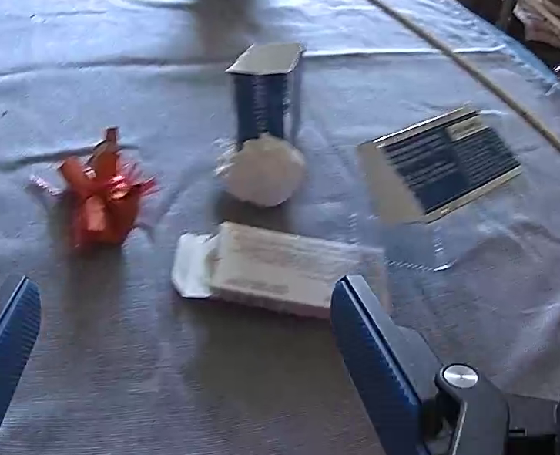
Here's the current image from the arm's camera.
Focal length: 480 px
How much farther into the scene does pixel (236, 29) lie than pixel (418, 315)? Approximately 17.6 centimeters.
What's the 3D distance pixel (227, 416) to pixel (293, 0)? Approximately 48.7 centimeters.
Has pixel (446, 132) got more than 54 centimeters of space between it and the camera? No.
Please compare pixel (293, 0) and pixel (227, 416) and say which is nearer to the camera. Pixel (227, 416).
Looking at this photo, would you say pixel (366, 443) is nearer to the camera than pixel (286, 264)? Yes.
